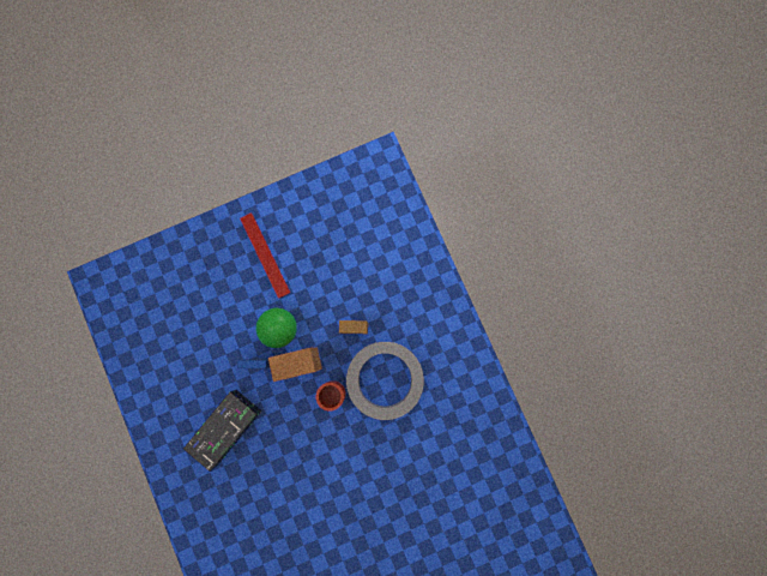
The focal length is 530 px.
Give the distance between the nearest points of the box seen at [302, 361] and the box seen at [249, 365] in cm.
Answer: ~0.6cm
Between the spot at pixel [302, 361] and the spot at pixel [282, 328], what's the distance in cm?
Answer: ~6.0cm
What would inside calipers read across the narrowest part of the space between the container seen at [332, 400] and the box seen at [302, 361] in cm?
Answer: ~2.0cm
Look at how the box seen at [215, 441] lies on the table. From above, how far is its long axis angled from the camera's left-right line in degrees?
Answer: ~51 deg
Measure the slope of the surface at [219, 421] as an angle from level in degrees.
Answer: ~0 deg
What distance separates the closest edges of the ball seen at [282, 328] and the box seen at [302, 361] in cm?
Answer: ~1.1cm
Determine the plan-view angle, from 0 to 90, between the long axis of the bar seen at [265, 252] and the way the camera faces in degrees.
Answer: ~26 deg
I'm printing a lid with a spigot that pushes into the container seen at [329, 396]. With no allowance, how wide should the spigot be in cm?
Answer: ~3.1cm
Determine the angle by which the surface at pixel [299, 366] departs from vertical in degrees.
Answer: ~90 deg
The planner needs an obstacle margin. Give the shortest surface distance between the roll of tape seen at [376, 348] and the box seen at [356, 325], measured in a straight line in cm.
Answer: ~1.6cm
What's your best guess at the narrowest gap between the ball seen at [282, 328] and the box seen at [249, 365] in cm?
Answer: ~1.6cm
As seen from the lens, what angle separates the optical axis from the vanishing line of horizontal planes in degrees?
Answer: ~84 deg
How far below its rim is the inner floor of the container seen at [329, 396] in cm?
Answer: ~3.8cm
